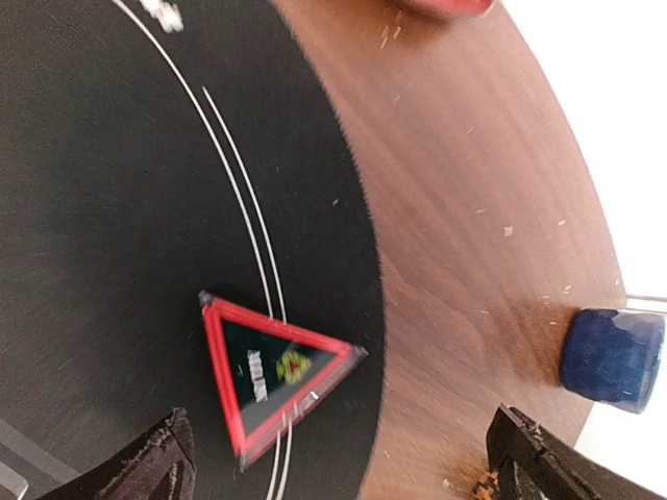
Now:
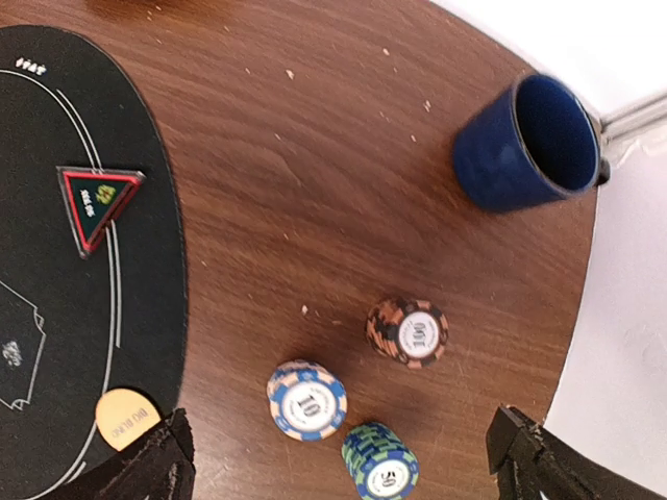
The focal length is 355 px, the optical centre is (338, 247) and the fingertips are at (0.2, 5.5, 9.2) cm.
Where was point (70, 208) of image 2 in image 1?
[223, 381]
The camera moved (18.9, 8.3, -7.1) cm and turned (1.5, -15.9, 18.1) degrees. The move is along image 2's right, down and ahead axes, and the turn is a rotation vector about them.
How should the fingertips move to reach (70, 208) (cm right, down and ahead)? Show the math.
In image 1: (223, 381)
Lens distortion: too large to triangulate
Estimated depth: about 19.2 cm
Right of the camera: about -18.3 cm
Down from the camera: about -2.6 cm
Offset = (right, down, depth) - fingertips = (-18.3, -2.6, 19.2) - (0.2, 5.5, 9.2) = (-18.5, -8.1, 10.0) cm
Is that point where the fingertips would close? no
